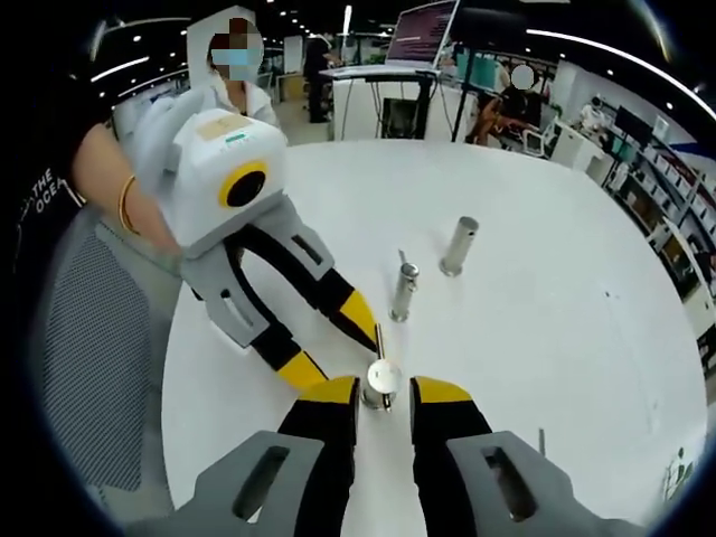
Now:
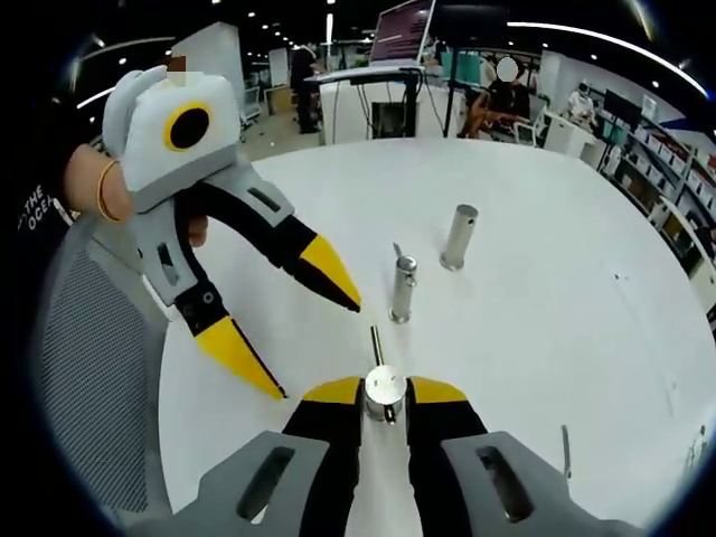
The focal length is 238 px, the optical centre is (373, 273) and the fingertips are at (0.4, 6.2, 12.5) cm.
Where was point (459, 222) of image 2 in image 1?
[460, 233]
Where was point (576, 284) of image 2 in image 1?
[568, 298]
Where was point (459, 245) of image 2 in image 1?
[458, 253]
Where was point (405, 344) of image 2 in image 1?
[402, 340]
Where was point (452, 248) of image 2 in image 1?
[452, 256]
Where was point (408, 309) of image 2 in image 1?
[407, 309]
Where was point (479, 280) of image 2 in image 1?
[476, 286]
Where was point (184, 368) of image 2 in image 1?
[193, 353]
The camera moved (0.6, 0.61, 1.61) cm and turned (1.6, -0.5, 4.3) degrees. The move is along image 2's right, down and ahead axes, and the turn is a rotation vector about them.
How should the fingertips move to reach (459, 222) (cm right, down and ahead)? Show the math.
In image 1: (460, 233)
Lens distortion: small
Without the rotation = (460, 233) rotated by (-1.6, 0.5, -4.3) degrees = (459, 233)
Shift in y = 233 - 222 = 11 px
Pixels from centre = 233 - 273 = -40 px
Depth = (focal length * move down - pixels from centre * move ahead) / shift = (238 * 0.61 - (-40) * 1.61) / 11 = (145.18 - (-64.4)) / 11 = 209.58 / 11 = 19.1 cm
Right of the camera: about 7.4 cm
Down from the camera: about -4.3 cm
Offset = (right, down, depth) - fingertips = (7.4, -4.3, 19.1) - (0.4, 6.2, 12.5) = (7.0, -10.5, 6.6) cm
Between the fingers? no
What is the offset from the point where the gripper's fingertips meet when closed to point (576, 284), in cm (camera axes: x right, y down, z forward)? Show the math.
In image 1: (568, 298)
Lens distortion: too large to triangulate
Depth by eye: about 20.9 cm
Right of the camera: about 24.7 cm
Down from the camera: about 1.4 cm
Offset = (right, down, depth) - fingertips = (24.7, 1.4, 20.9) - (0.4, 6.2, 12.5) = (24.3, -4.8, 8.4) cm
Between the fingers? no
